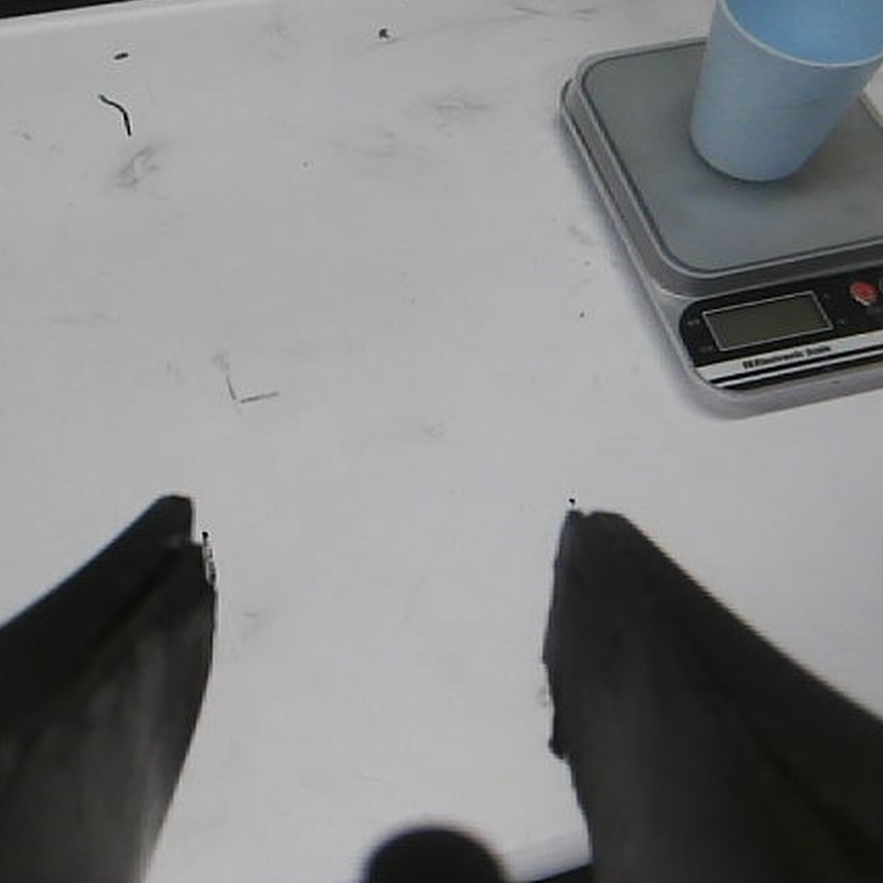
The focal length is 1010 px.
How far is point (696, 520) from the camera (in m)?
0.42
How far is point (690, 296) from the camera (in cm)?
45.9
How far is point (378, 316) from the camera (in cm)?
47.2
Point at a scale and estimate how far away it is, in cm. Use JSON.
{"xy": [813, 285], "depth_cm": 46.4}
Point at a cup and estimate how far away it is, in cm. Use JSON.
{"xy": [807, 21], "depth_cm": 45.2}
